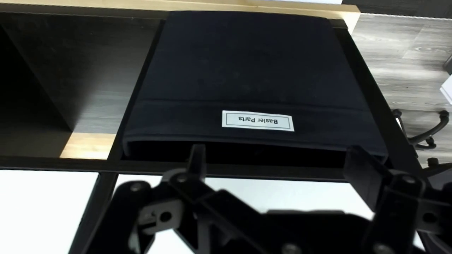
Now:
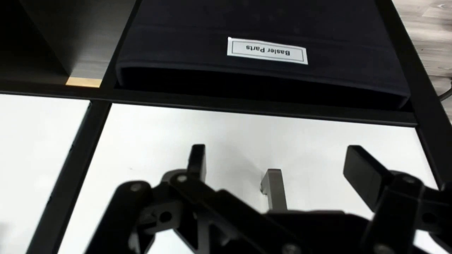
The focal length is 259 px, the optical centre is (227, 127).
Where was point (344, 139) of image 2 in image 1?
[332, 199]
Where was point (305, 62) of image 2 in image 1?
[292, 130]
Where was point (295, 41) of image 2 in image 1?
[281, 110]
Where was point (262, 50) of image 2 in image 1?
[253, 120]
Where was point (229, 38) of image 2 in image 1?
[223, 110]
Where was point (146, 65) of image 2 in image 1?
[149, 138]
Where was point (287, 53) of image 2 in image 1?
[275, 121]
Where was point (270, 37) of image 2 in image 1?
[259, 108]
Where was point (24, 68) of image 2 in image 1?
[30, 128]
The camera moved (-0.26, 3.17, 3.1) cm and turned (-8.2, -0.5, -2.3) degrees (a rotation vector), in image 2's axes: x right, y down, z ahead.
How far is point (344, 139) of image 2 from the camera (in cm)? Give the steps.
Match in image 1: (332, 199)
Lens distortion: small
With the camera's turn undone = (332, 199) rotated by (8.2, 0.5, 2.3) degrees = (329, 165)
Shift in y = 165 − 139 = 26 px
Pixels from centre = 165 − 127 = 38 px
Depth = (focal length × move down − pixels from centre × move ahead) ÷ shift = (259 × 3.17 − 38 × 3.1) ÷ 26 = (821.03 − 117.8) ÷ 26 = 703.23 ÷ 26 = 27.0 cm
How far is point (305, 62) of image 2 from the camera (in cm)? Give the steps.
Match in image 1: (292, 130)
Lens distortion: small
With the camera's turn undone = (292, 130) rotated by (8.2, 0.5, 2.3) degrees = (296, 95)
Shift in y = 95 − 62 = 33 px
Pixels from centre = 95 − 127 = -32 px
Depth = (focal length × move down − pixels from centre × move ahead) ÷ shift = (259 × 3.17 − (-32) × 3.1) ÷ 33 = (821.03 − (-99.2)) ÷ 33 = 920.23 ÷ 33 = 27.9 cm
